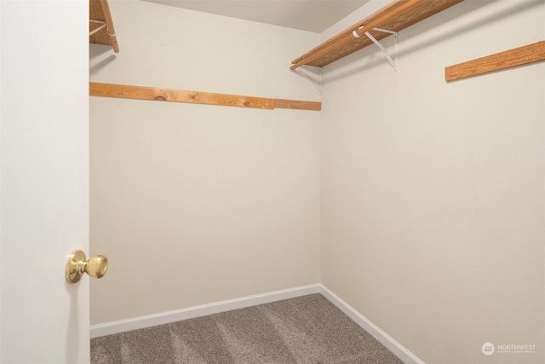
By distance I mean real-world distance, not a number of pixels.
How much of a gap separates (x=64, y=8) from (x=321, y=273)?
2.87m

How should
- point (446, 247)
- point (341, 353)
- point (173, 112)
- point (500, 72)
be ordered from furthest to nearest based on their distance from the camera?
point (173, 112), point (341, 353), point (446, 247), point (500, 72)

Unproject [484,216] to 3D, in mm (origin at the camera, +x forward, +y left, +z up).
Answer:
(1483, -1125, -186)

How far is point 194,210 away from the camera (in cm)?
248

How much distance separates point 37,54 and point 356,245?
2381 millimetres

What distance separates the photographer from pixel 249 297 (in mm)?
2676

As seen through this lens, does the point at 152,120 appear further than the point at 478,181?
Yes

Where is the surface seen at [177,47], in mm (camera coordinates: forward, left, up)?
(2373, 807, 1144)

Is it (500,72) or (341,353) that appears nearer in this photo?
(500,72)

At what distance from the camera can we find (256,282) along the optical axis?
107 inches

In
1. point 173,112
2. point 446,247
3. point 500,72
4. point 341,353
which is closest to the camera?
point 500,72

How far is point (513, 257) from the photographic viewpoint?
4.48 feet

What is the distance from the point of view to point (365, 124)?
2.30 m

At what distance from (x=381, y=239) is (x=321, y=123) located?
1.32 m

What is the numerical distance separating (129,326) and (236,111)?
2.04 meters

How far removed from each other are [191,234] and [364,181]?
1564 mm

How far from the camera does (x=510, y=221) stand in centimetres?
138

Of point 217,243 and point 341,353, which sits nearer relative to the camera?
point 341,353

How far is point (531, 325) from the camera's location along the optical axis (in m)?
1.30

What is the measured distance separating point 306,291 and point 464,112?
2.14 meters

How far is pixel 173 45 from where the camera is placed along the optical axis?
2.36m

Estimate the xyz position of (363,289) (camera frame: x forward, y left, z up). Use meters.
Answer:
(2.36, -0.77, -0.91)

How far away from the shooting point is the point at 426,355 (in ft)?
5.93
